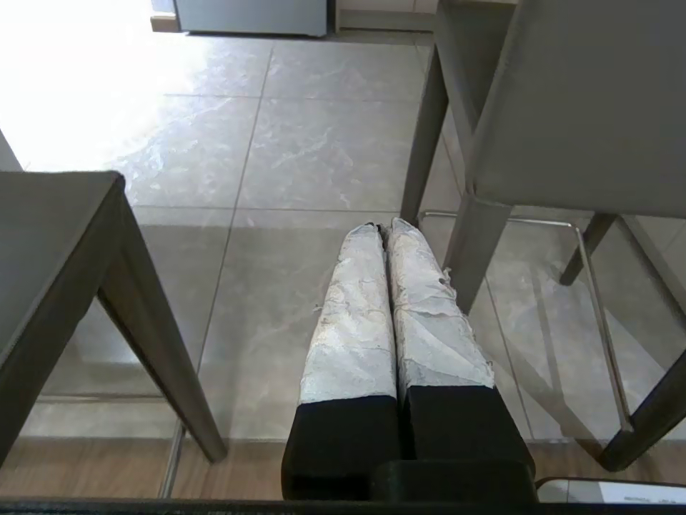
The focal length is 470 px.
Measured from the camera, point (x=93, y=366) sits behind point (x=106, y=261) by 0.52 meters.
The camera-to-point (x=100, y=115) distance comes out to 1.48 meters.
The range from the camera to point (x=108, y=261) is 0.34 meters.
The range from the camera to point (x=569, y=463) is 0.78 meters.
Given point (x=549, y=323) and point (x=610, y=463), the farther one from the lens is point (x=549, y=323).
